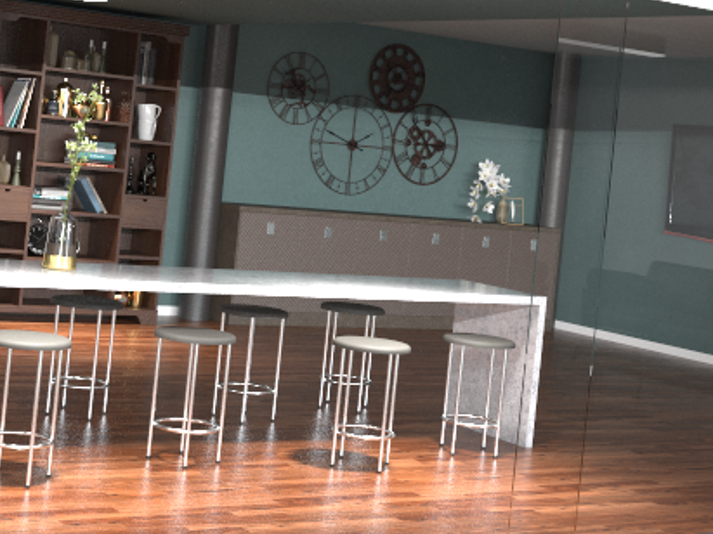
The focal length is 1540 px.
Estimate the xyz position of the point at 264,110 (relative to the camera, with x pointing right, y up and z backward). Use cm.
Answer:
(-66, 113, -1102)

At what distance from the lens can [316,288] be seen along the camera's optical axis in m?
6.44

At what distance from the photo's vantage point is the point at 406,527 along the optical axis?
17.9 ft

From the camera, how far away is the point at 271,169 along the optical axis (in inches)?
438

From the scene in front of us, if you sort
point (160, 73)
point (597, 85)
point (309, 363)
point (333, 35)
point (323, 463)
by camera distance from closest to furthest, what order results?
1. point (597, 85)
2. point (323, 463)
3. point (309, 363)
4. point (160, 73)
5. point (333, 35)

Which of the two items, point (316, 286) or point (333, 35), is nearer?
point (316, 286)

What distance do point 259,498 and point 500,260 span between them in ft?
21.3

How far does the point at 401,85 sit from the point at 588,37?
6851mm

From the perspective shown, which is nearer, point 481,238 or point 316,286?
point 316,286

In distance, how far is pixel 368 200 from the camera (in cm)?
1164

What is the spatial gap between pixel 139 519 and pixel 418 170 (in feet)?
23.0

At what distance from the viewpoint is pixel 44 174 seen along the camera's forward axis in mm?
10040

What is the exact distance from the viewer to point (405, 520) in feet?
18.2

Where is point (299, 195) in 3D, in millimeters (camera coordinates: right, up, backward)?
(-421, 531, -11277)

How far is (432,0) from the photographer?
23.9 ft

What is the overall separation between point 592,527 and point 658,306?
76 centimetres

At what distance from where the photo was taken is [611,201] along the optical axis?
197 inches

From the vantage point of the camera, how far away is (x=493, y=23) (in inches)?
405

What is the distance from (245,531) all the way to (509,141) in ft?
25.0

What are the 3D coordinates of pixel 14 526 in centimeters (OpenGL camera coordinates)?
(-108, -82, -492)

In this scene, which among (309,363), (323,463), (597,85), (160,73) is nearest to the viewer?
(597,85)

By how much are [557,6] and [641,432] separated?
2.48 m

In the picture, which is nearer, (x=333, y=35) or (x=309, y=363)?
(x=309, y=363)
